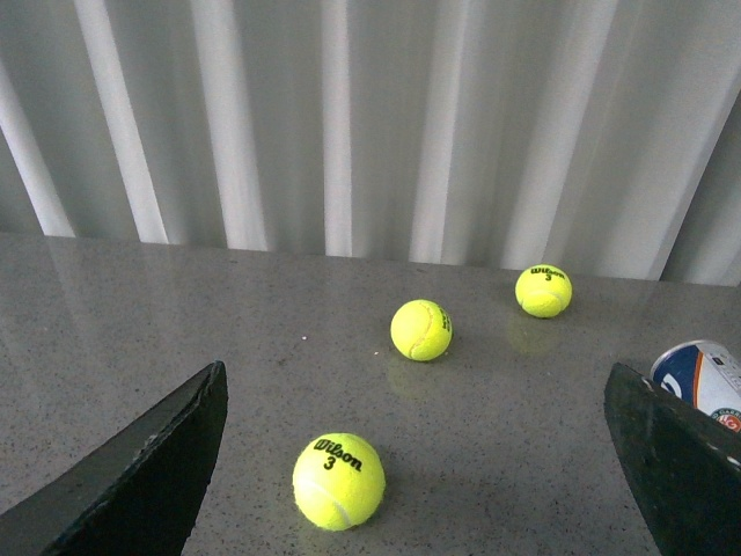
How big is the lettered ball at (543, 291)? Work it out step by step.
Real size ≈ 6.7 cm
Edge pixels: (515, 291), (571, 291)
Size in pixels = 571 − 515 = 56 px
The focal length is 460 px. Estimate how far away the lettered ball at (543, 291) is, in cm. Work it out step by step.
Distance = focal length × real size / size in pixels = 460 × 6.7 / 56 = 55.0 cm
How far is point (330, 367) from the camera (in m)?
0.497
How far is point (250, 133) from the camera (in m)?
0.619
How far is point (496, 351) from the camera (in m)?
0.538
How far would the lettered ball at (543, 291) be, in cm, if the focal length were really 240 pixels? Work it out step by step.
Distance = focal length × real size / size in pixels = 240 × 6.7 / 56 = 28.7 cm
